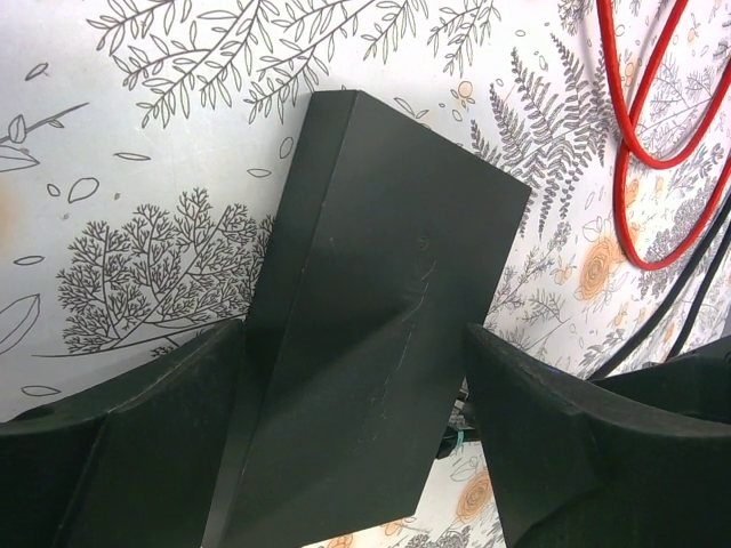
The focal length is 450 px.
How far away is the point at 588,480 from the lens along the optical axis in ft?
0.227

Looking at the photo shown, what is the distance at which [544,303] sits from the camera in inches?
10.83

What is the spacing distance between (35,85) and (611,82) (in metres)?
0.253

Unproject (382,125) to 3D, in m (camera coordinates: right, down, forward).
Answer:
(0.007, -0.045, 0.132)

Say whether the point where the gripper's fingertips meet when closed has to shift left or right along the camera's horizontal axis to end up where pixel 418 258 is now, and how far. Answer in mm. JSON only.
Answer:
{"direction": "right", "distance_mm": 23}

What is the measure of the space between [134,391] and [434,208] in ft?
0.359

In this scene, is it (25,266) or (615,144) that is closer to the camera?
(25,266)

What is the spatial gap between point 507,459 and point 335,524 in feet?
0.325

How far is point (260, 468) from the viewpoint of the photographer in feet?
0.474

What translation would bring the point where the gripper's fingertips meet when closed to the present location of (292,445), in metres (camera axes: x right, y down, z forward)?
(-0.020, 0.038, 0.000)

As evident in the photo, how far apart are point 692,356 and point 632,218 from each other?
185 millimetres

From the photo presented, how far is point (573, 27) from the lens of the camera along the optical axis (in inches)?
8.43

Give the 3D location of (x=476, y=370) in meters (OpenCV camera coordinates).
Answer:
(0.035, 0.027, 0.131)

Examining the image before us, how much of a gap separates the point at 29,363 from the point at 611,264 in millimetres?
337

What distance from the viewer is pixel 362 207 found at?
13.7 cm

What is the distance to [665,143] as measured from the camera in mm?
313

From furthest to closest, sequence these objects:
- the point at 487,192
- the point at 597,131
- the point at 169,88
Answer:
the point at 597,131 > the point at 487,192 > the point at 169,88

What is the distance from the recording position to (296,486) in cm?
15.7

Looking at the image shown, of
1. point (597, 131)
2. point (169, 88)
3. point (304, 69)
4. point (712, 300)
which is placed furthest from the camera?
point (712, 300)

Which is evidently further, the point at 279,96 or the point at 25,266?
the point at 279,96

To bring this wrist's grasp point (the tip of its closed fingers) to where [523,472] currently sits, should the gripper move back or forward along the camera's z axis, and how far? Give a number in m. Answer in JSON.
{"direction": "back", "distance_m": 0.054}

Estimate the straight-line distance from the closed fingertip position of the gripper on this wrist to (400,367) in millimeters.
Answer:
32

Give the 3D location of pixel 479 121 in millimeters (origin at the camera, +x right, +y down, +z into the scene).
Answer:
(53, -68, 194)

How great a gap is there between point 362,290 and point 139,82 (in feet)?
0.284

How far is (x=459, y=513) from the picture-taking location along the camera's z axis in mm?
290

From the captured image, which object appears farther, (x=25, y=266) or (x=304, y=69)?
(x=304, y=69)

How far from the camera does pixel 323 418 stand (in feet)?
0.506
